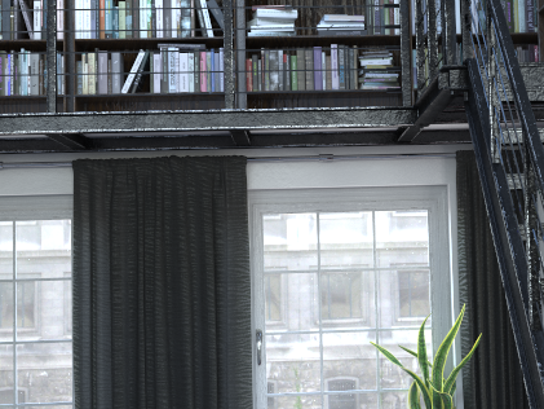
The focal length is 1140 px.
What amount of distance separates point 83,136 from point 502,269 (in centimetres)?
319

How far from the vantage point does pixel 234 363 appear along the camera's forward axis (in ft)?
20.5

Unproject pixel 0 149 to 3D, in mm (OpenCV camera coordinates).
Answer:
(-1465, -301, 6406)

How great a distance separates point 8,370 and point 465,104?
11.0 ft

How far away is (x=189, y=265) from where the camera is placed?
20.6ft

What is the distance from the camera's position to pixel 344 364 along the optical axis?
6495 mm

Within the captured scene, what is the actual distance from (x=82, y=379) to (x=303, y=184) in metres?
1.58

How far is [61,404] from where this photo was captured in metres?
6.50

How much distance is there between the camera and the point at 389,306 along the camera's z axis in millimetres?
6506

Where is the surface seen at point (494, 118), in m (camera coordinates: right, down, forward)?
(0.75, -0.29, 3.80)

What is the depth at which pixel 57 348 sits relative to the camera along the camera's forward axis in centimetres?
654

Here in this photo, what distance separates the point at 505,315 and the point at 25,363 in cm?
267

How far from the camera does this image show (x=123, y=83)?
6.31m

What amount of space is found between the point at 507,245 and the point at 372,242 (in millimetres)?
2915

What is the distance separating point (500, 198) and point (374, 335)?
2959 millimetres

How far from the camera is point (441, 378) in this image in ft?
20.4

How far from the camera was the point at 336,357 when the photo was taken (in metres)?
6.50

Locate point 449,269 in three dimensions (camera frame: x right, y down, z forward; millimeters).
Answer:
(1011, 374, 6493)
